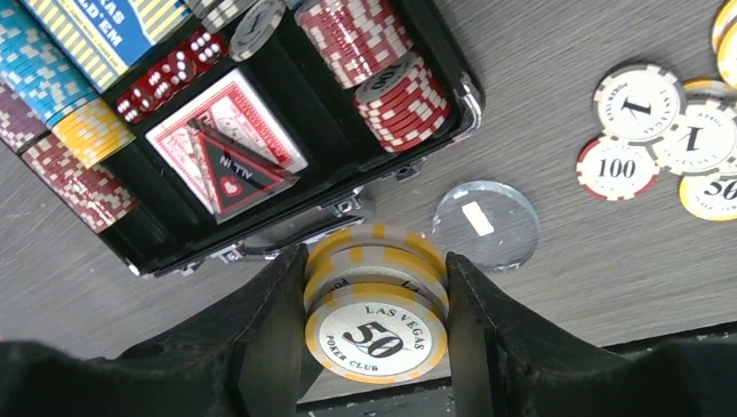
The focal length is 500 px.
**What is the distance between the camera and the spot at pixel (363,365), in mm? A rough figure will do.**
About 144 mm

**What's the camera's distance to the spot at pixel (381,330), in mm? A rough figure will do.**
About 134 mm

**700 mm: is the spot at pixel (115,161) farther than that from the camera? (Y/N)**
N

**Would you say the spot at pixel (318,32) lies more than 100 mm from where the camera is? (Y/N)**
Y

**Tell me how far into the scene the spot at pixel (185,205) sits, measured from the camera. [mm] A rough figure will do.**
About 359 mm

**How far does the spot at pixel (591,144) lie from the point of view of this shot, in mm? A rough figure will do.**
About 247 mm

